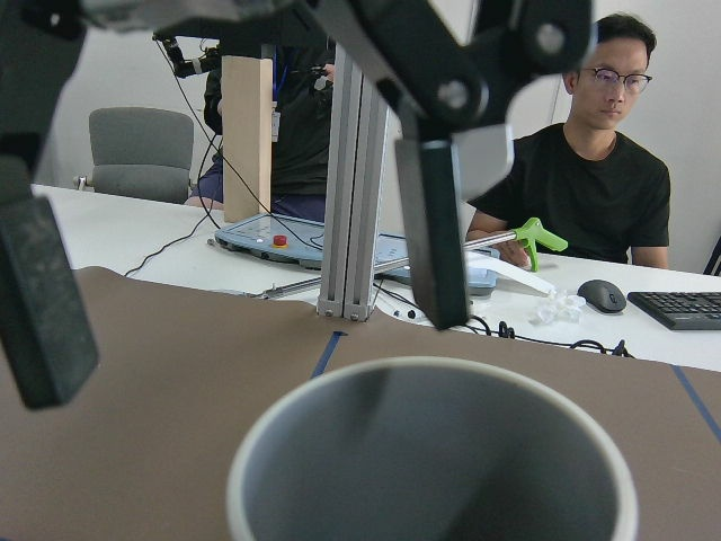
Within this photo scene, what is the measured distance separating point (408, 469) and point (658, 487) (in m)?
0.388

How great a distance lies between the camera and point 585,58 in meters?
0.134

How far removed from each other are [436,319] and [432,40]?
0.083 m

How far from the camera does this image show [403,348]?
60.8 cm

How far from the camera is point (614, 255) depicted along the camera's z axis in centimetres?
139.3

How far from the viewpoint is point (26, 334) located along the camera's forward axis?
10.5 cm

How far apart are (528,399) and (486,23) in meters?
0.093

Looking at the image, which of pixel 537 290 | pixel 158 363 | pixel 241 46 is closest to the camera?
pixel 158 363

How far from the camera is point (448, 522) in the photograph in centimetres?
15.2

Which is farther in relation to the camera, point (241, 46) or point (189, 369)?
point (241, 46)

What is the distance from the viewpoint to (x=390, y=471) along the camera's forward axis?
14.8cm

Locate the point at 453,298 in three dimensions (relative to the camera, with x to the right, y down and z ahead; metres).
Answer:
(0.026, 0.008, 0.149)

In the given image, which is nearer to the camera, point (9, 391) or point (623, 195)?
point (9, 391)

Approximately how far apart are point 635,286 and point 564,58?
1.155m

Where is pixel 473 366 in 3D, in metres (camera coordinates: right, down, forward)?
(0.030, 0.027, 0.141)

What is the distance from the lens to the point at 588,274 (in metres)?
1.188

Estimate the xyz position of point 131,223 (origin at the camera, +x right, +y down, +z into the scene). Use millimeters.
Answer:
(-554, -108, 1252)

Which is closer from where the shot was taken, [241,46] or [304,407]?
[304,407]

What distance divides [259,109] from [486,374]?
3.888 feet

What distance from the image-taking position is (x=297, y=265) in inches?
42.58

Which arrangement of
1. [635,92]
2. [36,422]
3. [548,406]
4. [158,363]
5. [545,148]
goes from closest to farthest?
[548,406]
[36,422]
[158,363]
[635,92]
[545,148]

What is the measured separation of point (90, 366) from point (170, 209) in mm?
1352

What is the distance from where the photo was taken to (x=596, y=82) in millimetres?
1268
